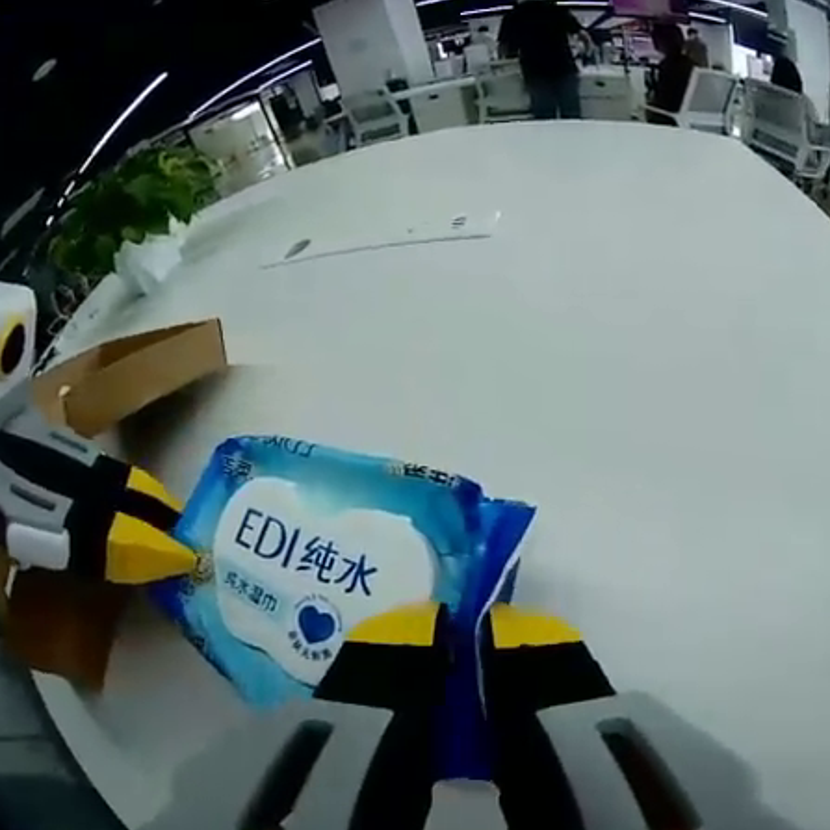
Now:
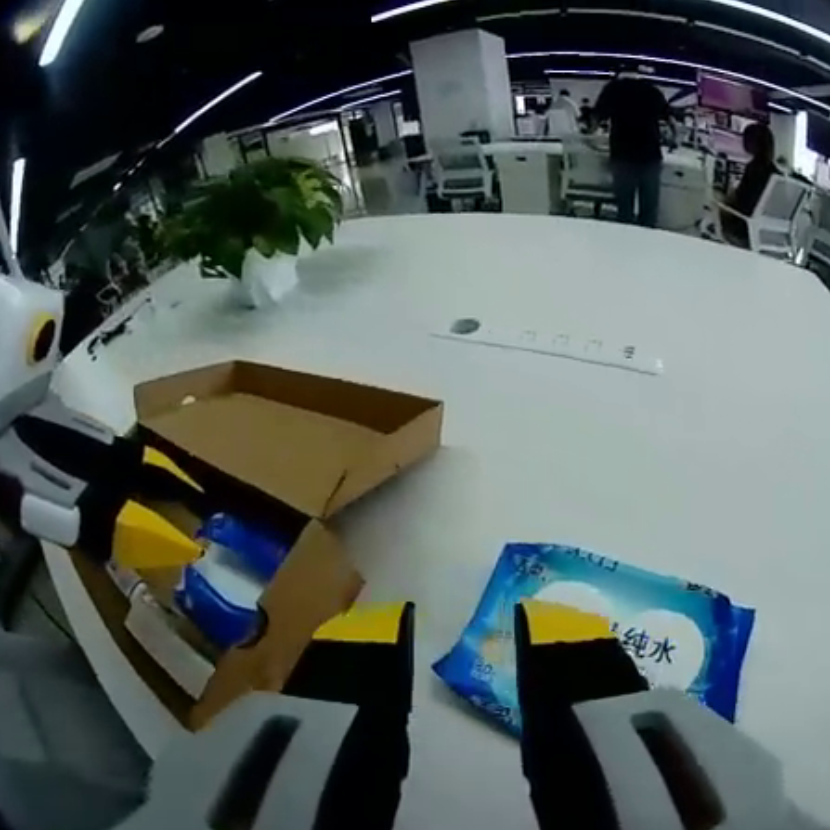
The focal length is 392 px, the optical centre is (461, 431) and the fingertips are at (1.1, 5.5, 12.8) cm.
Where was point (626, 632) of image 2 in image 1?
[308, 543]
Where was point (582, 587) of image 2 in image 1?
[276, 483]
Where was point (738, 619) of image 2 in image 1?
[493, 517]
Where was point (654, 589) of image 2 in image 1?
[362, 479]
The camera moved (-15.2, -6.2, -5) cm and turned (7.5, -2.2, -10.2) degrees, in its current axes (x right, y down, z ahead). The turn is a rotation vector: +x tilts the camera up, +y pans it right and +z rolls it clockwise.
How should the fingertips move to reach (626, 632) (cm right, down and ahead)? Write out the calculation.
Match in image 1: (308, 543)
Lens distortion: too large to triangulate
Depth by eye ≈ 18.6 cm
Right of the camera ≈ 9.3 cm
Down from the camera ≈ 11.3 cm
Offset = (right, down, depth) - fingertips = (9.3, 11.3, 18.6) - (1.1, 5.5, 12.8) = (8.2, 5.8, 5.8) cm
If I closed now, would that point be between the fingertips? no
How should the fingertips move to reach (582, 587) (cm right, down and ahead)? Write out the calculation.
Match in image 1: (276, 483)
Lens distortion: too large to triangulate
Depth by eye ≈ 21.0 cm
Right of the camera ≈ 7.1 cm
Down from the camera ≈ 9.2 cm
Offset = (right, down, depth) - fingertips = (7.1, 9.2, 21.0) - (1.1, 5.5, 12.8) = (6.0, 3.7, 8.2) cm
If I closed now, would that point be between the fingertips? no
